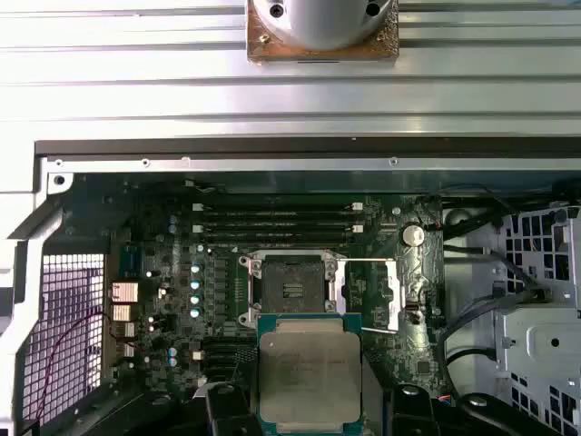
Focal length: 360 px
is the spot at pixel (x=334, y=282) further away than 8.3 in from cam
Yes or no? yes
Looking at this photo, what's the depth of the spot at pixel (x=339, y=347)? 0.152 m
